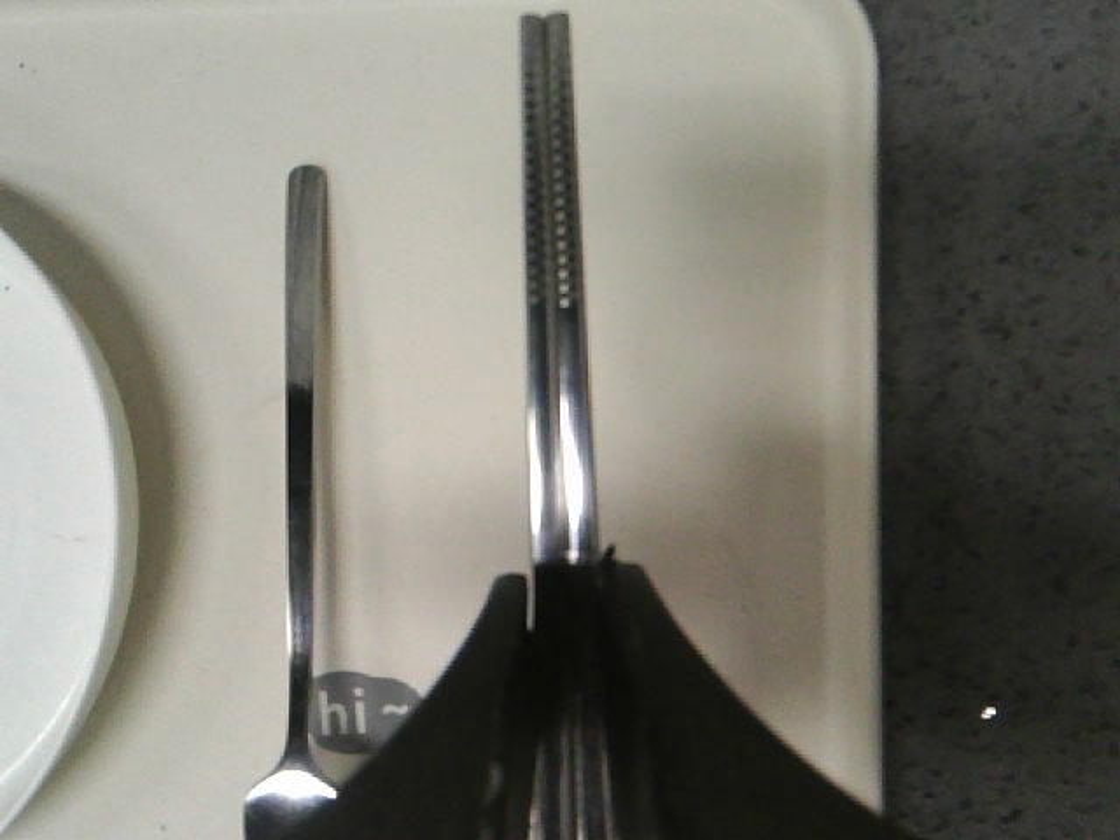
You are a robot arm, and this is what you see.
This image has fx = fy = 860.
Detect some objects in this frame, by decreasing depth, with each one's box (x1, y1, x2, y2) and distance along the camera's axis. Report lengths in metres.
- white plate: [0, 233, 136, 828]; 0.211 m
- metal spoon: [243, 166, 336, 840]; 0.193 m

